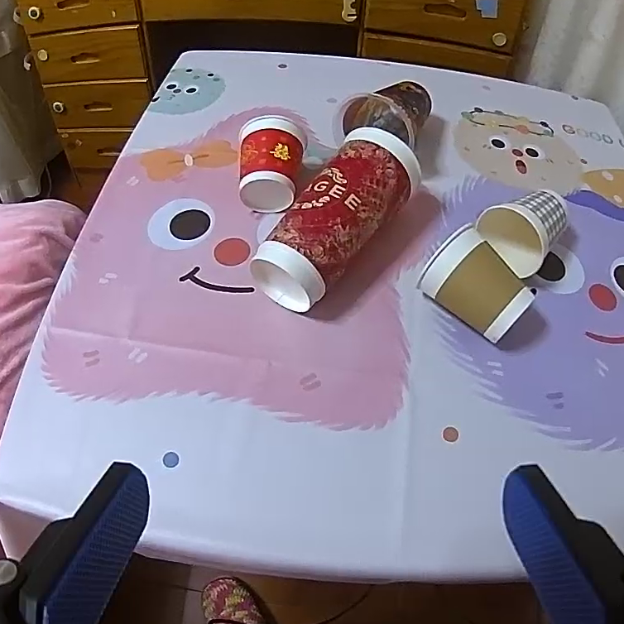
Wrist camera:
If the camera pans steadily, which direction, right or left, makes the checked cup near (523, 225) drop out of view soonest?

left

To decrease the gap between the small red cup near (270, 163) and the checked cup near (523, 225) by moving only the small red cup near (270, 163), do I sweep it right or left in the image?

right

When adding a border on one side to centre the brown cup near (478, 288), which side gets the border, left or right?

right

